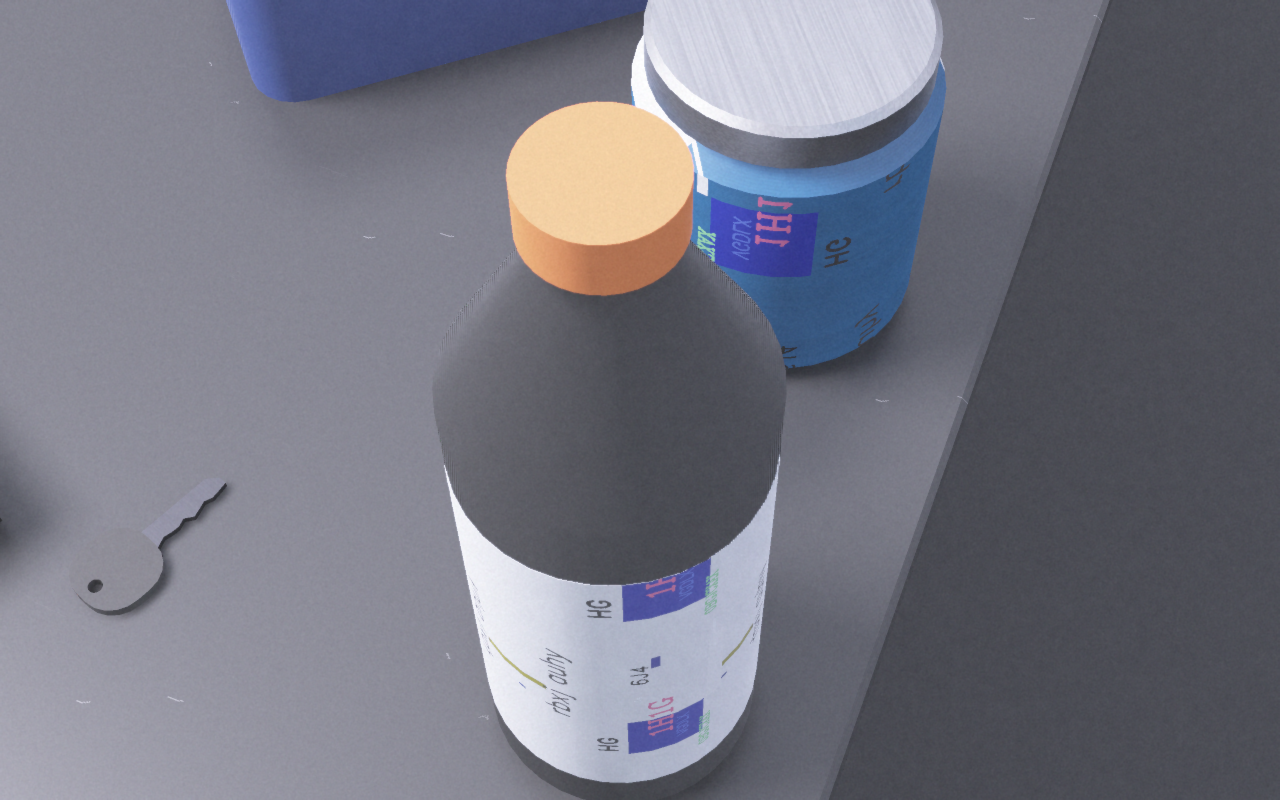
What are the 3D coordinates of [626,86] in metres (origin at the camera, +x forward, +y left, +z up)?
(0.551, 0.004, 0.101)

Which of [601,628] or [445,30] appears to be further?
[445,30]

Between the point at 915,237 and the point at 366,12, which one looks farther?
the point at 366,12

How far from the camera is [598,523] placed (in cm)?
30.5

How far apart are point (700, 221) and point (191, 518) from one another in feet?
0.52

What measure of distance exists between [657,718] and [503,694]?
41 millimetres

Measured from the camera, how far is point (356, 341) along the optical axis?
497mm

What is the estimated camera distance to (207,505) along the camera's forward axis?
46.8 cm

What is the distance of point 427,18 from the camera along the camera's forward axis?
53.9 cm

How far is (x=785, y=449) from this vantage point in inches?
18.73

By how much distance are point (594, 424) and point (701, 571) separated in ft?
0.16

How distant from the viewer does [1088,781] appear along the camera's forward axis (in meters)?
1.05

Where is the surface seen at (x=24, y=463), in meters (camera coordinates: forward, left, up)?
(0.476, 0.171, -0.018)

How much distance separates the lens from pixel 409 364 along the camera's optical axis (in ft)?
1.62

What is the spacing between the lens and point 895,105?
412mm

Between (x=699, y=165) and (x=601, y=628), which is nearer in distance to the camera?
(x=601, y=628)

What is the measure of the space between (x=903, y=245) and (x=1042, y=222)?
33.90 inches
